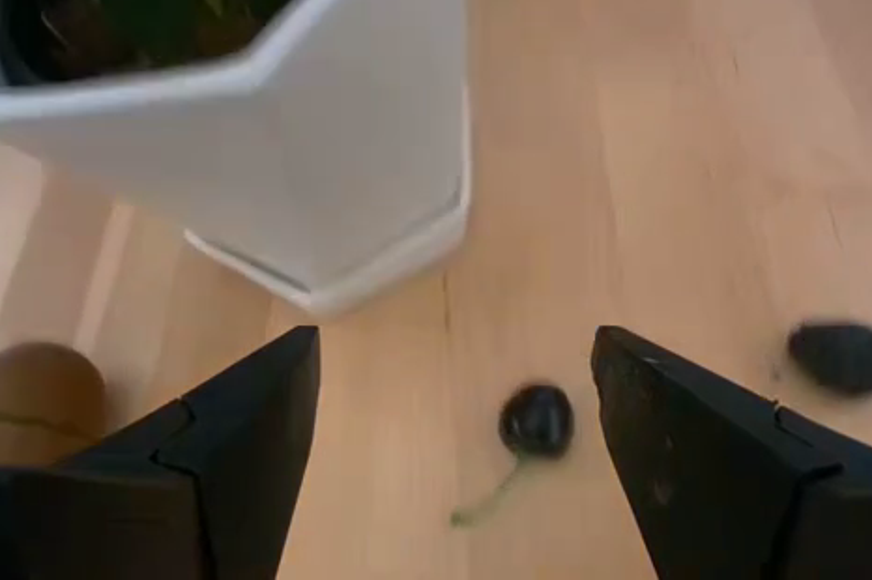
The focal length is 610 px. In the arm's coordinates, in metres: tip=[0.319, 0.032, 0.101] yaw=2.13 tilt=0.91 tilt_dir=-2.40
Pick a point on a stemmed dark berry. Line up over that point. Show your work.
Stemmed dark berry: at (537, 420)
Where the gripper would land: (514, 472)
Error right in the image ≈ 0.010 m
Error up in the image ≈ 0.012 m
Image right, in the arm's axes = (cos(yaw), sin(yaw)) = (cos(2.13), sin(2.13)) = (-0.531, 0.848)
Image up, in the arm's axes = (-sin(yaw), cos(yaw)) = (-0.848, -0.531)
Move = error right × image right + error up × image up = 0.010 × (-0.531, 0.848) + 0.012 × (-0.848, -0.531) = (-0.015, 0.002) m
Goal = tip + move = (0.319, 0.032) + (-0.015, 0.002) = (0.304, 0.034) m
Length of the move = √((-0.015)² + 0.002²) = 0.015 m
Lined up to begin with (within 0.02 m)? 0.015 < 0.02, so yes
